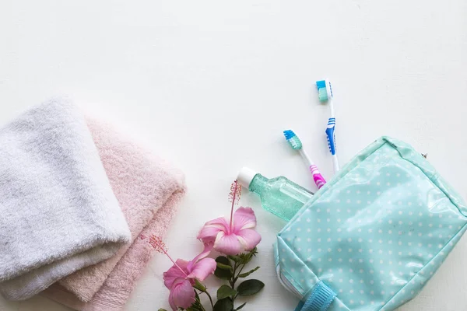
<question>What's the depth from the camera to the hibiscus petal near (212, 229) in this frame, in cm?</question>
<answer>about 94 cm</answer>
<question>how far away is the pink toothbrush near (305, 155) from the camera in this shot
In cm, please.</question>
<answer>about 100 cm</answer>
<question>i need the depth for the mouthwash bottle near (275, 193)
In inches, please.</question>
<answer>about 38 in</answer>
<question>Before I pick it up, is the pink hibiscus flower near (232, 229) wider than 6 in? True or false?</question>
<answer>false</answer>
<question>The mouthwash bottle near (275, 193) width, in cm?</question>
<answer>about 5 cm</answer>
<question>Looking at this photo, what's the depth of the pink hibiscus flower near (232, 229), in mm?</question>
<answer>about 945 mm</answer>
